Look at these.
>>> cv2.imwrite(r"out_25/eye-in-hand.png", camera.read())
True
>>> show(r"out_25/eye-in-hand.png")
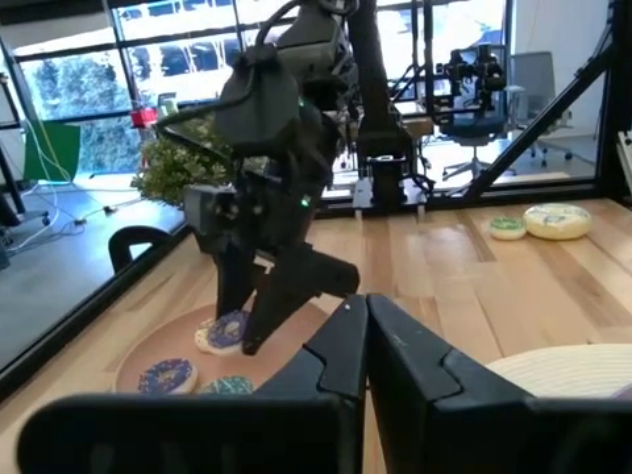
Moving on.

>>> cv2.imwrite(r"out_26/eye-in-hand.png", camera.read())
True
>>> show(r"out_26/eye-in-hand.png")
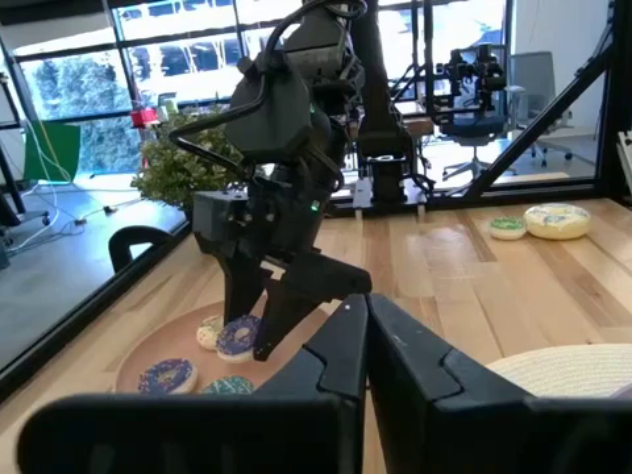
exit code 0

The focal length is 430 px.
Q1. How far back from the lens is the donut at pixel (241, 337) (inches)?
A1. around 15.4 inches

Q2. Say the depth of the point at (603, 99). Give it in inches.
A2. around 25.9 inches

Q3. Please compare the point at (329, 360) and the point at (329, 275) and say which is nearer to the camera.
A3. the point at (329, 360)

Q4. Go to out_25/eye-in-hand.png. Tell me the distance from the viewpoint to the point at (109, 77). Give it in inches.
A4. around 155.3 inches

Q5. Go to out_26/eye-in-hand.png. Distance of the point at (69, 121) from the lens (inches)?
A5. around 160.2 inches

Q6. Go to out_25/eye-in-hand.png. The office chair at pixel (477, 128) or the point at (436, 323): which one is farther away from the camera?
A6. the office chair at pixel (477, 128)

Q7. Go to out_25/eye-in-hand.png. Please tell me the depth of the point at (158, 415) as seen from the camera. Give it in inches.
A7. around 1.4 inches

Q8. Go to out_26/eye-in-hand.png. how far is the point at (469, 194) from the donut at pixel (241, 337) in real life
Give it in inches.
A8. around 20.0 inches

